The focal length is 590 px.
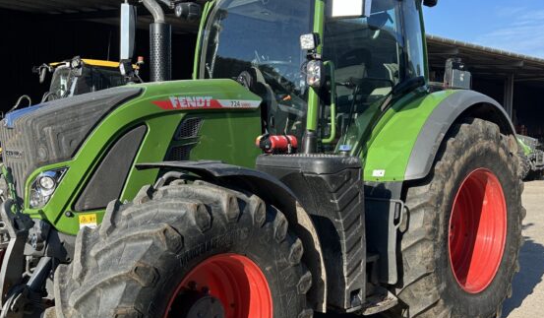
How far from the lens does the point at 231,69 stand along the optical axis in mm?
4033

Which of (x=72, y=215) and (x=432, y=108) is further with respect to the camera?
(x=432, y=108)

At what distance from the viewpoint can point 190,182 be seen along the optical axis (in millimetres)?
2886

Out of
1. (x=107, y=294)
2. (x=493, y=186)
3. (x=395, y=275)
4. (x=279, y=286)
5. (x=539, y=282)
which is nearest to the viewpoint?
(x=107, y=294)

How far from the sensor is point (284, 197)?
3.02m

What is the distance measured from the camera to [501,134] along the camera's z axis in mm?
4606

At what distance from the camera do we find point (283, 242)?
2849 millimetres

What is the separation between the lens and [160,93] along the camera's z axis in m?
3.19

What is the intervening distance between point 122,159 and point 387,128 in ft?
6.23

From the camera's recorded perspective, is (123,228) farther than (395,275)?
No

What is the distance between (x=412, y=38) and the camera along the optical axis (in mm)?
4580

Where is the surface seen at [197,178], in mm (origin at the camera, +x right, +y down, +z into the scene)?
(-379, 100, 2970)

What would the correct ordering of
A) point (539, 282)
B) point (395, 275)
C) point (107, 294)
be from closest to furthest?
point (107, 294)
point (395, 275)
point (539, 282)

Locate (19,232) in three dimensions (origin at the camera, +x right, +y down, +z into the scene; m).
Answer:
(-1.17, 0.34, 2.67)

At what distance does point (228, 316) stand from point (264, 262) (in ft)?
1.38

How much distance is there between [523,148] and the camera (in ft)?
62.7

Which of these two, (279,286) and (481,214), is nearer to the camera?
(279,286)

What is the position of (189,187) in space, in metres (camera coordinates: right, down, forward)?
(-0.38, 0.13, 2.73)

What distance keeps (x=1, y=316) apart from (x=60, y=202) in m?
0.59

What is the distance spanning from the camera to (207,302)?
276 centimetres

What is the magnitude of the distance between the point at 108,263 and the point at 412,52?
3.08m

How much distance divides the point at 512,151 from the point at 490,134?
1.68 ft

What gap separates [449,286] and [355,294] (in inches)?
34.7
